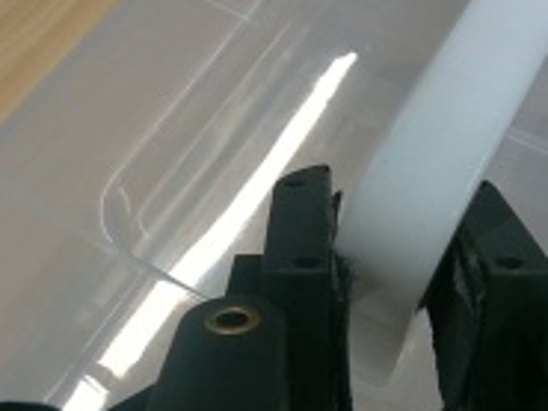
* **distance camera to the spot at pixel <534, 175>:** 32.7 cm.
* **nearer the camera, the spot at pixel <321, 90> or the spot at pixel <297, 397>:** The spot at pixel <297, 397>.
* **viewer distance to the spot at pixel <155, 326>:** 30.8 cm.
* **camera depth of the spot at pixel <484, 232>:** 8.8 cm.
* **depth reading for the spot at pixel <253, 388>:** 6.5 cm.
* **the spot at pixel <152, 190> distance from lens:** 34.1 cm.
